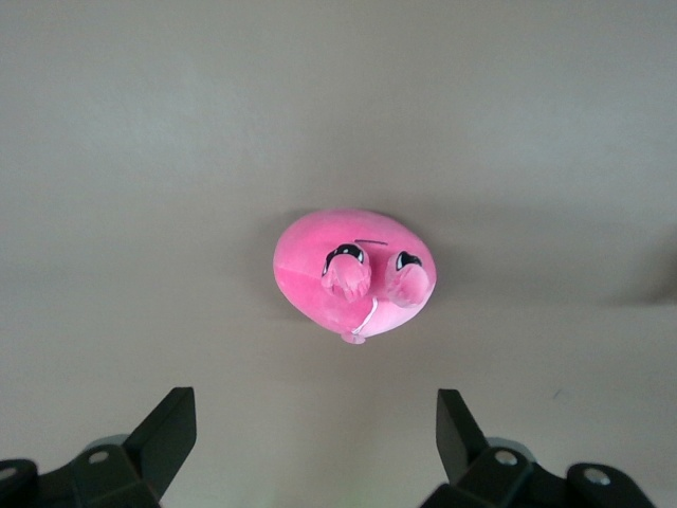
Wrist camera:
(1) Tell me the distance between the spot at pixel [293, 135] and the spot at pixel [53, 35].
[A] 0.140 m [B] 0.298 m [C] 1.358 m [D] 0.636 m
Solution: B
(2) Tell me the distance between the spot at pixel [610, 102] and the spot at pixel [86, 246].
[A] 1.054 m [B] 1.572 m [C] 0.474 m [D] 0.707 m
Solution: D
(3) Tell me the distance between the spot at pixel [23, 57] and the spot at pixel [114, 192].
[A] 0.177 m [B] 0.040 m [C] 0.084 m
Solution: A
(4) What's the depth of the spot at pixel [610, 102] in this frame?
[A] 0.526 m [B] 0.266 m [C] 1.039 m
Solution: A
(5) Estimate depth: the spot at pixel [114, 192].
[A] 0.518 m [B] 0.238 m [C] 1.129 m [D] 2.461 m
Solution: A
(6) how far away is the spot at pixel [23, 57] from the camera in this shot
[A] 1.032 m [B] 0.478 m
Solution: B
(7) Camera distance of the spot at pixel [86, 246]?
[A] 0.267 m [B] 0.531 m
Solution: B
